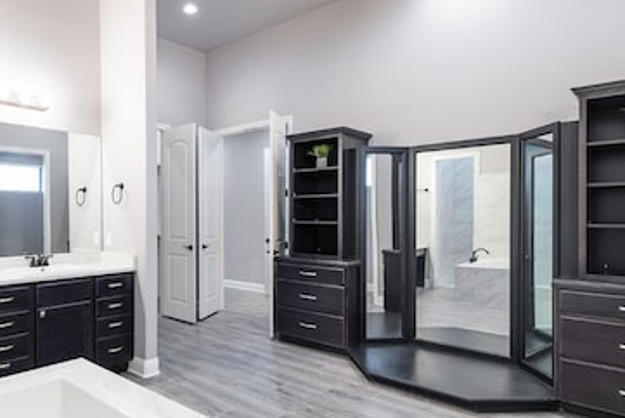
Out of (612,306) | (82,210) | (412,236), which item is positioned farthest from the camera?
(412,236)

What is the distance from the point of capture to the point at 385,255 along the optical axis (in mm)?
4296

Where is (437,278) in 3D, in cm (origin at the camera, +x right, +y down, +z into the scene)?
(104, 62, 410)

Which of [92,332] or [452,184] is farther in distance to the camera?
[452,184]

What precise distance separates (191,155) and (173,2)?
1.65 m

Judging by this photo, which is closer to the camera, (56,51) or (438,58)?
(56,51)

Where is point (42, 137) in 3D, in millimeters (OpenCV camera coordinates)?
(-2218, -584, 3232)

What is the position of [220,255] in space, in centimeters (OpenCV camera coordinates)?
(-122, 60, 545)

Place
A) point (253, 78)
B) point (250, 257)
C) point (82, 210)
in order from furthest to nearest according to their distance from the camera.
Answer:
point (250, 257)
point (253, 78)
point (82, 210)

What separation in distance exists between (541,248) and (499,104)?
120 cm

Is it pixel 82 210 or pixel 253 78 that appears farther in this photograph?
pixel 253 78

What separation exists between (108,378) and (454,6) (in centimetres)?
402

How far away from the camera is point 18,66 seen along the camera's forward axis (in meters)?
3.06

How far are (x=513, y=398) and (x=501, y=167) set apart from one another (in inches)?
69.4

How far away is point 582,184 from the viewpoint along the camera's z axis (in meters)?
3.12

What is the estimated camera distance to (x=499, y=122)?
155 inches

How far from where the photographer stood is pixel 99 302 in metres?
3.06

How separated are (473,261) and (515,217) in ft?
1.63

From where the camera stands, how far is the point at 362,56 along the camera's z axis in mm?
4629

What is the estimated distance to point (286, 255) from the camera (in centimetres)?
439

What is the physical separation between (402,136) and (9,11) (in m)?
3.52

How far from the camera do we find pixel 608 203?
333 cm

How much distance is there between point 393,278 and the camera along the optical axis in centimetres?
429
